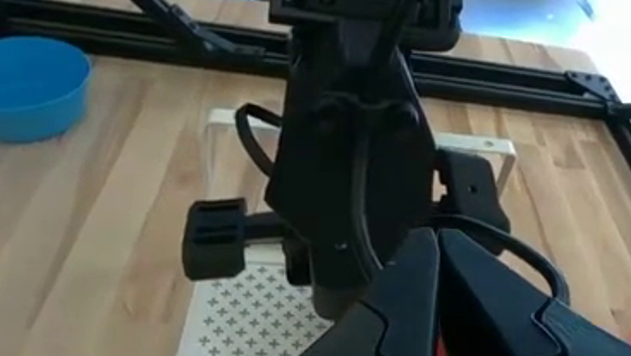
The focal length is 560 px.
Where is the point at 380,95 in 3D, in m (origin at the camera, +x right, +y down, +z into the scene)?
(0.024, -0.029, 0.198)

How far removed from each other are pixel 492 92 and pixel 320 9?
478 mm

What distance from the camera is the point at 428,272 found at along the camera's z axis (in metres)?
0.083

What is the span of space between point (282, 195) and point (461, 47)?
0.611 m

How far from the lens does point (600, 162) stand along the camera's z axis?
1.974 feet

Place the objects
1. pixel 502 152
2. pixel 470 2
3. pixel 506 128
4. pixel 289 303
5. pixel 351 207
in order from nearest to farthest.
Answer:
pixel 351 207 → pixel 502 152 → pixel 289 303 → pixel 506 128 → pixel 470 2

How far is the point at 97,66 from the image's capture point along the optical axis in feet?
2.095

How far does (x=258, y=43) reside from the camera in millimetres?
677

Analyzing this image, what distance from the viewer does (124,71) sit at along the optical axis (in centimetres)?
63.9

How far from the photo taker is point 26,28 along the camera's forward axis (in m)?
0.652

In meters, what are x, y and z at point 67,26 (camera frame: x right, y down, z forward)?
(-0.271, -0.169, 0.661)

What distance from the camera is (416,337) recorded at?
0.210ft

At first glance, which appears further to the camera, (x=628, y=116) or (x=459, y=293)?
(x=628, y=116)

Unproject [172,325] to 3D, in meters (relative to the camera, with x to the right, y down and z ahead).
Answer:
(-0.098, 0.103, 0.413)

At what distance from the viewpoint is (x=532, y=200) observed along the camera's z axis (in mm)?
544

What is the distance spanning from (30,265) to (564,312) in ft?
1.462

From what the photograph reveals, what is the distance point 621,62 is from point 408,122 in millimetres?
2967

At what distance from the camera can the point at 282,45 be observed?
2.212ft

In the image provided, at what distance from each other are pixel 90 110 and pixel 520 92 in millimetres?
478

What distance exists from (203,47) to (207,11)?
0.399 feet

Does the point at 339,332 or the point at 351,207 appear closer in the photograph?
the point at 339,332

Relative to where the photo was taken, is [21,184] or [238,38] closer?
[21,184]

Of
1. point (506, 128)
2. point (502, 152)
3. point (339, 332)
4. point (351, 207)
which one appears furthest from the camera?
point (506, 128)
